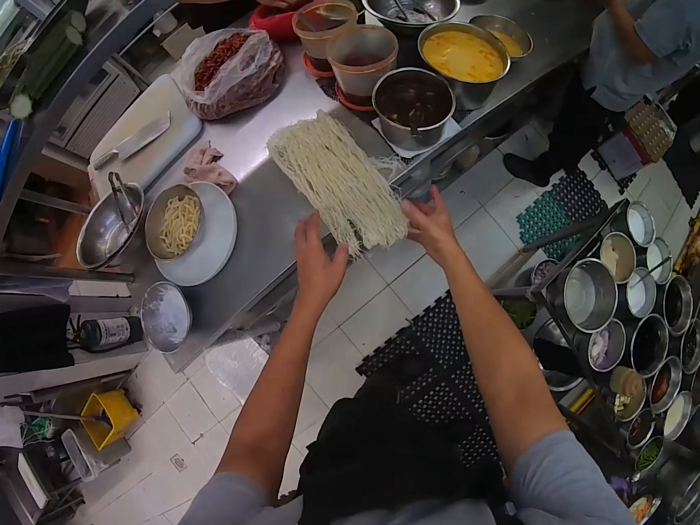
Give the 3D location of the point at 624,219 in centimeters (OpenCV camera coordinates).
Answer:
(70.2, -12.7, 56.5)

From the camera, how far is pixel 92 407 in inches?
47.83

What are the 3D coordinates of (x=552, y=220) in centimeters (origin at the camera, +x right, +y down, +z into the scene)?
(99.3, -22.2, 129.3)

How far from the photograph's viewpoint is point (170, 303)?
2.170 ft

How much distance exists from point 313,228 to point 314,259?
5.8 cm

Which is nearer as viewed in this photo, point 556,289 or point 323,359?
point 556,289

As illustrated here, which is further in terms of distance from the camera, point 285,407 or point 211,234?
point 211,234

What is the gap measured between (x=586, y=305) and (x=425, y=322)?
0.852 meters

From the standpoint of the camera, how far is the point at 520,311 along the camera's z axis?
3.631 ft

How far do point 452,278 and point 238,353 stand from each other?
912mm

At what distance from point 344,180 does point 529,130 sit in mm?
1322

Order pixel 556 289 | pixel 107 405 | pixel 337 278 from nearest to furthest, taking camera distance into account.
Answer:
pixel 337 278, pixel 556 289, pixel 107 405

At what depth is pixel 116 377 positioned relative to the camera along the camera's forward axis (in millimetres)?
1451

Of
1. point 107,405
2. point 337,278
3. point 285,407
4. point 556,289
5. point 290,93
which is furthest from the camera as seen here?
point 107,405

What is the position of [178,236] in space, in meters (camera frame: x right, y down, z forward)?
(-0.372, -0.061, 0.601)

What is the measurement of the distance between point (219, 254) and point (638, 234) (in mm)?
987

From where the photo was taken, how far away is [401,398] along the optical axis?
4.272 feet

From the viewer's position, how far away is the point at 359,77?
54.0 centimetres

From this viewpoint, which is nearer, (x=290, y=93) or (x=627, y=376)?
(x=627, y=376)

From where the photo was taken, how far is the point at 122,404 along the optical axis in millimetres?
1407

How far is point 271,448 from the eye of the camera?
13.98 inches

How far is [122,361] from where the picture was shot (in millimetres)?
1426

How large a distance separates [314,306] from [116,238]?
61.5 cm
